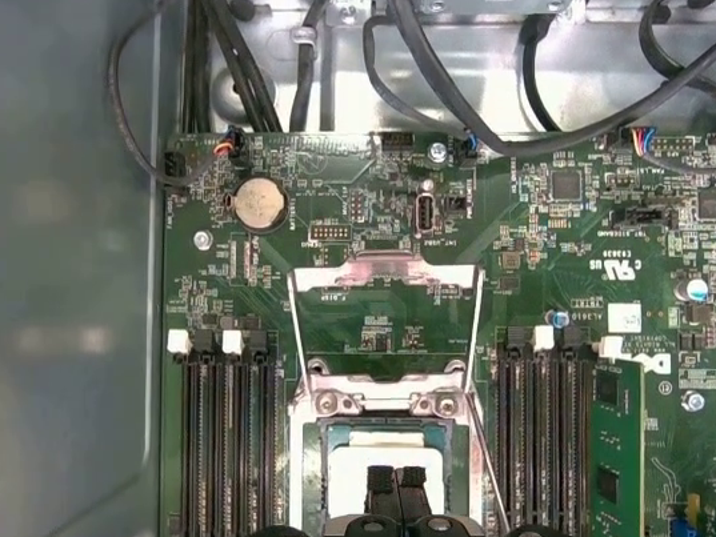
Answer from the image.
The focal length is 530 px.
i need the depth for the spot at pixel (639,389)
roughly 0.171m
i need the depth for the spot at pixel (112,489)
roughly 0.178m
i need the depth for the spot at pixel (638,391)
roughly 0.172m
